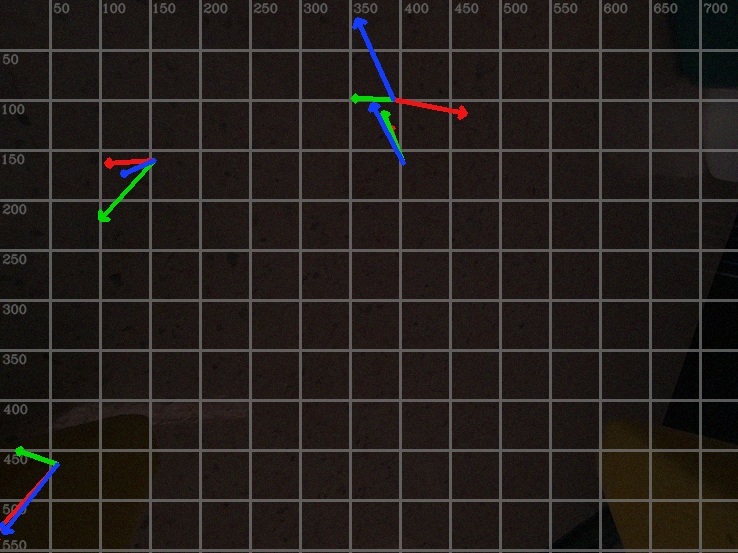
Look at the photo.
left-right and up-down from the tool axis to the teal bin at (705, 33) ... Right: 195 millimeters, up: 81 millimeters
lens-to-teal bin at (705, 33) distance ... 265 millimeters
